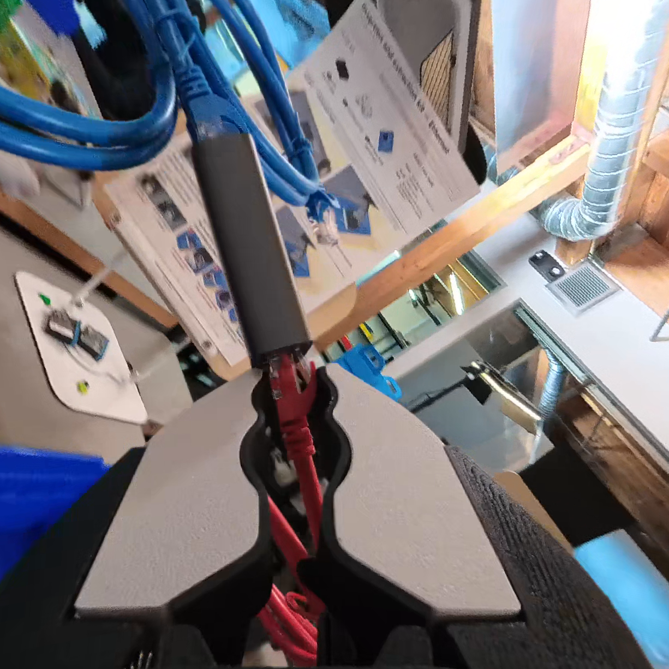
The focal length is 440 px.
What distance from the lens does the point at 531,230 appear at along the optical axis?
4.453 m

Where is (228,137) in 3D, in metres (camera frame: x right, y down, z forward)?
(-0.029, -0.050, 0.124)

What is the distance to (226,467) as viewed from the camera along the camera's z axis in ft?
0.275

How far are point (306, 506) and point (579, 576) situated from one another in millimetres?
75

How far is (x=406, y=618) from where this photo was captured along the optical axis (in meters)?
0.060

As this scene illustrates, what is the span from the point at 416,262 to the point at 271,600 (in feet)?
10.398

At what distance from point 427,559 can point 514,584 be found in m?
0.013

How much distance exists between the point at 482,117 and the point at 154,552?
5215mm

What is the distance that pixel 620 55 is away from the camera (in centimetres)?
224.0

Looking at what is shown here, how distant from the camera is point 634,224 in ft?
13.403

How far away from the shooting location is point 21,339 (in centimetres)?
50.1

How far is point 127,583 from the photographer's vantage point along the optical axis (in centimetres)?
5.9

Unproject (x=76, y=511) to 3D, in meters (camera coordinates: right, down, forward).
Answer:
(-0.047, 0.032, 0.071)

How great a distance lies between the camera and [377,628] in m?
0.065

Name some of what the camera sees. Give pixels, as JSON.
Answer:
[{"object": "red cable", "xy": [298, 442]}]
